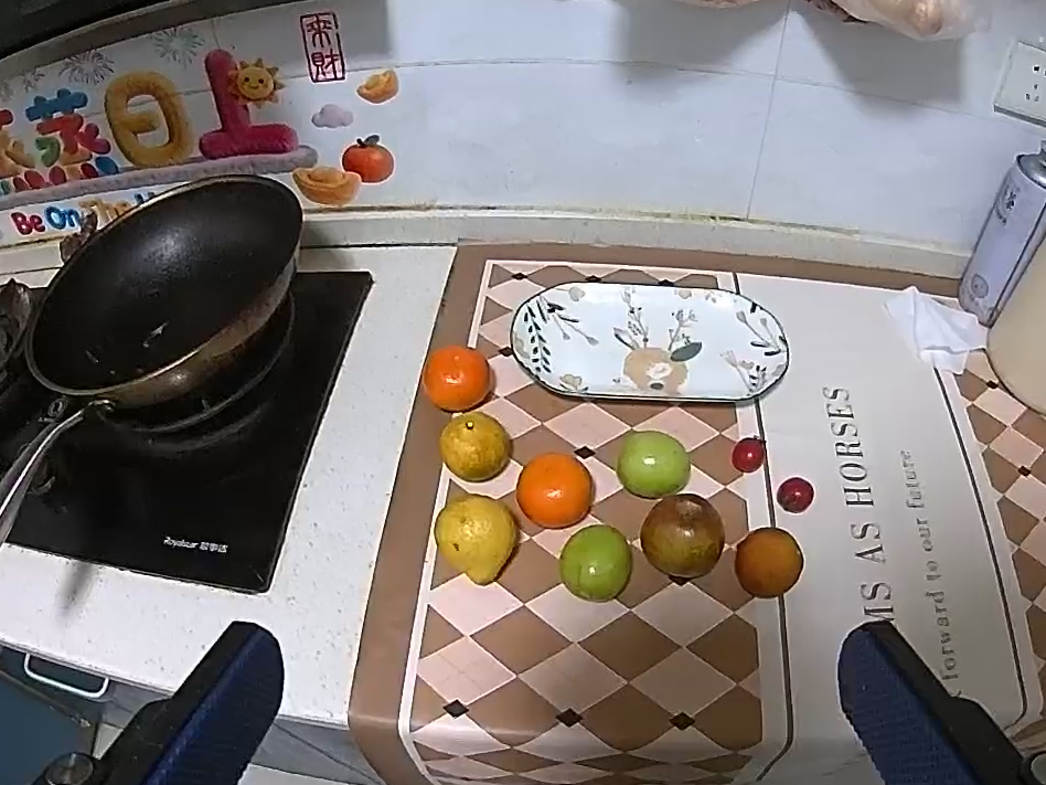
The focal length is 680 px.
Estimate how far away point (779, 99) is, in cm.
61.6
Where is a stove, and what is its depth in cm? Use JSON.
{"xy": [182, 487], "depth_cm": 56.5}
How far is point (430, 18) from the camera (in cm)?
56.8
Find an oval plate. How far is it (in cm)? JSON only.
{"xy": [599, 338], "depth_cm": 67.4}
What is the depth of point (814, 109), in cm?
62.0
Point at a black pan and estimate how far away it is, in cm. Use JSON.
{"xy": [158, 303], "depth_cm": 63.2}
